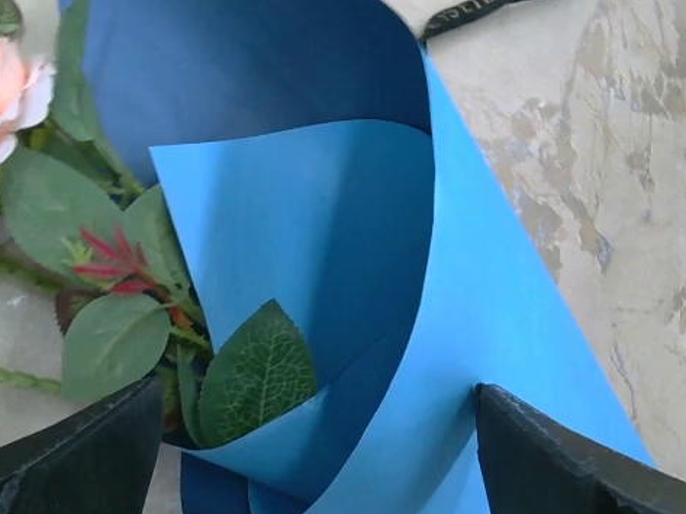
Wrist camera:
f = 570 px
Question: Would the claim 'the blue paper cone at column 331, row 189 sits to the left of the black ribbon at column 482, row 6 from the camera's view' be accurate?
Answer: Yes

Question: Is it accurate to tell a viewer of this photo that the black ribbon at column 482, row 6 sits on the right side of the blue paper cone at column 331, row 189?
Answer: Yes

Question: First claim: the black ribbon at column 482, row 6 is closer to the camera than the blue paper cone at column 331, row 189. Second claim: the blue paper cone at column 331, row 189 is closer to the camera than the black ribbon at column 482, row 6. Which should be rejected, the second claim or the first claim?
Answer: The first claim

Question: Advising a photographer using on-camera flash on two matching objects: which risks being underexposed, the black ribbon at column 482, row 6 or the blue paper cone at column 331, row 189?
Answer: The black ribbon

